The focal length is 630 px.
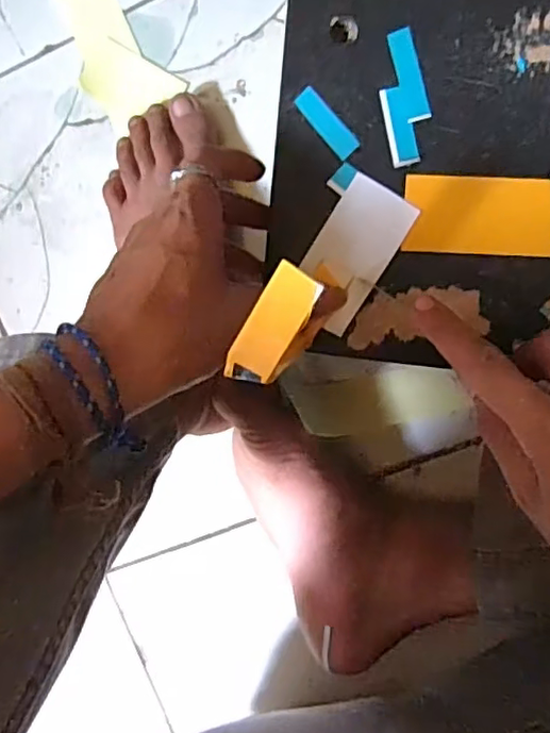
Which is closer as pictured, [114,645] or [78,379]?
[78,379]

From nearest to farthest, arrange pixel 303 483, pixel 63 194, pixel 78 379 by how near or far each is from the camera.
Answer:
1. pixel 78 379
2. pixel 303 483
3. pixel 63 194

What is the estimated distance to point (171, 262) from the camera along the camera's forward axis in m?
0.270

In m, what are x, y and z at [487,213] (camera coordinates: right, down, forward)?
(0.110, -0.080, 0.316)

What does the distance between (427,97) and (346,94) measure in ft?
0.138

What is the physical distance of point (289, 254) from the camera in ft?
1.113

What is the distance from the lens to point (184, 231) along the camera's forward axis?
10.86 inches

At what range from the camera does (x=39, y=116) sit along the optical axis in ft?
1.604

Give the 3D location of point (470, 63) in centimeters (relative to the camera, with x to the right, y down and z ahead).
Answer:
(10.0, -15.5, 30.4)

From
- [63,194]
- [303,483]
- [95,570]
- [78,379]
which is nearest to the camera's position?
[78,379]

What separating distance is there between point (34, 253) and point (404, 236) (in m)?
0.323

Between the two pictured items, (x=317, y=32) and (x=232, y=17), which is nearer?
(x=317, y=32)

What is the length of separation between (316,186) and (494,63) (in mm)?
109

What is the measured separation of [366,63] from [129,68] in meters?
0.231

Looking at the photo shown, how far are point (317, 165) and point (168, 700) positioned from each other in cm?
45.9

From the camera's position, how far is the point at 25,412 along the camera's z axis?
0.232 m

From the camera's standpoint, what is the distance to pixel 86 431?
0.245 meters

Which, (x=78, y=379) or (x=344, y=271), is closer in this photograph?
(x=78, y=379)

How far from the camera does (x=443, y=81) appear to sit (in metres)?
0.308

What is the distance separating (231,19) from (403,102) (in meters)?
0.206

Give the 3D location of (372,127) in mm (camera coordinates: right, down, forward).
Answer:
(52, -127, 320)

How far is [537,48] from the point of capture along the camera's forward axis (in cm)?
29.7

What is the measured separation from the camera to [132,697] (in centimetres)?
54.6
